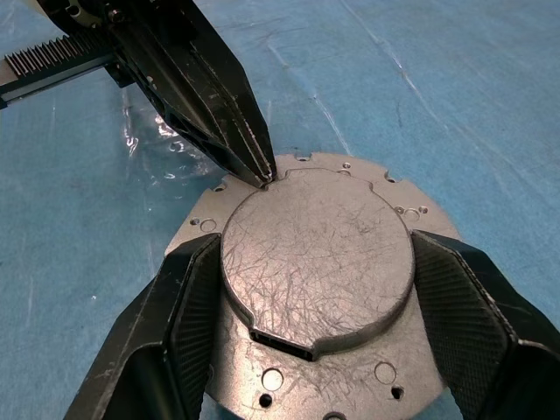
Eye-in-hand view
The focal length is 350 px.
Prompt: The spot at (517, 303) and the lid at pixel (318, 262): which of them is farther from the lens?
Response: The farther one is the lid at pixel (318, 262).

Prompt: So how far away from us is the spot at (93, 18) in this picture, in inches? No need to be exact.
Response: Maybe 5 inches.

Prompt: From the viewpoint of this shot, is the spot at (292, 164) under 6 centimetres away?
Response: no

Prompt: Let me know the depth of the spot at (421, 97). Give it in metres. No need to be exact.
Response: I'd say 0.20 metres.

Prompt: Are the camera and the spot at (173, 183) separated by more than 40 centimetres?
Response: no

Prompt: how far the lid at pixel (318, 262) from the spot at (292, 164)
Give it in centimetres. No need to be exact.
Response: I get 4 centimetres.

